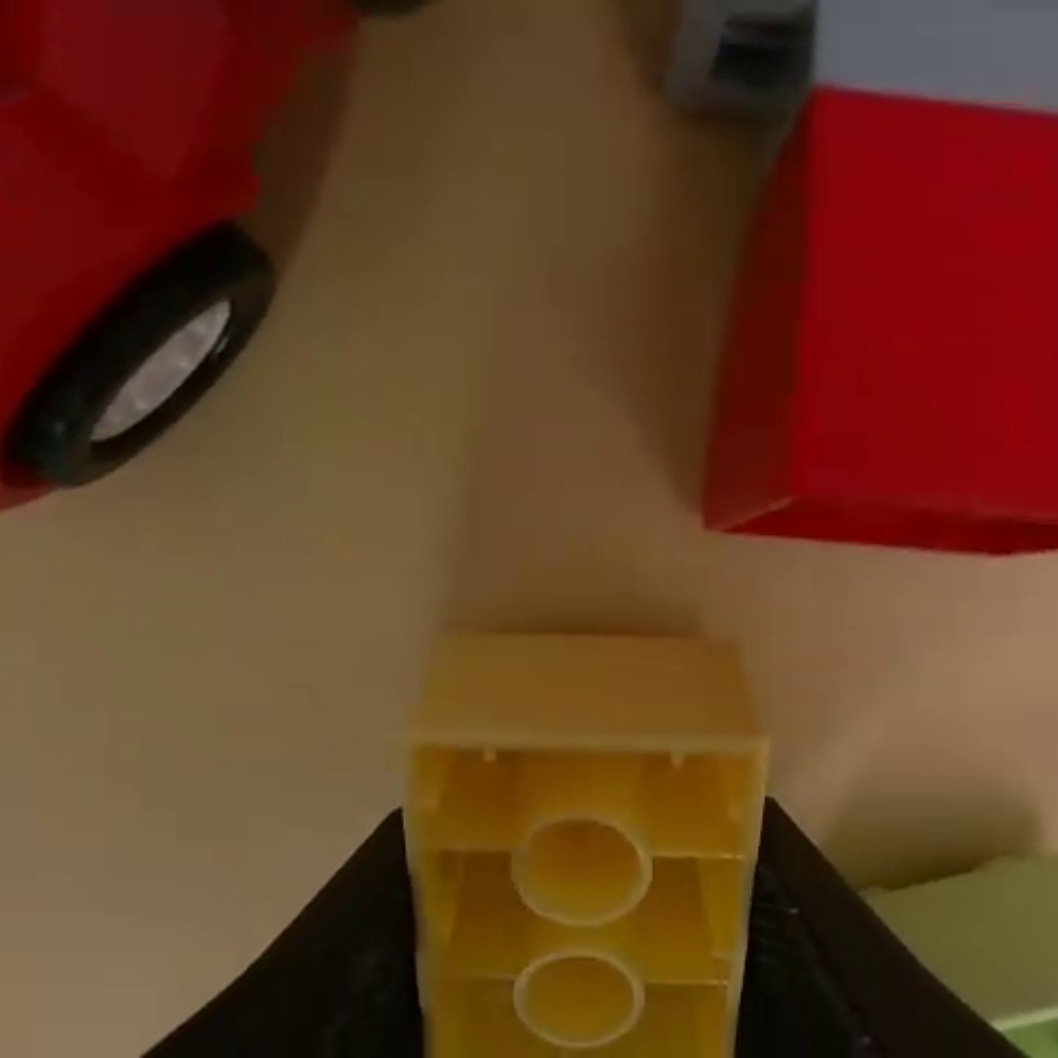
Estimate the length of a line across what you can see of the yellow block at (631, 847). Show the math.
True size ≈ 3.0 cm
Opposite edges: (408, 844), (756, 849)
Apparent size = √((756 - 408)² + (849 - 844)²) = 348 px
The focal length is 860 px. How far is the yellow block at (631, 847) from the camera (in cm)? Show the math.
Depth = focal length · true size / apparent size = 860 · 3.0 / 348 = 7.4 cm
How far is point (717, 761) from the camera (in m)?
0.076
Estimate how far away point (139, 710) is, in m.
0.102
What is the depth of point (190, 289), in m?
0.070
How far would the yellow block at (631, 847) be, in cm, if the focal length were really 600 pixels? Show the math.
Depth = focal length · true size / apparent size = 600 · 3.0 / 348 = 5.2 cm
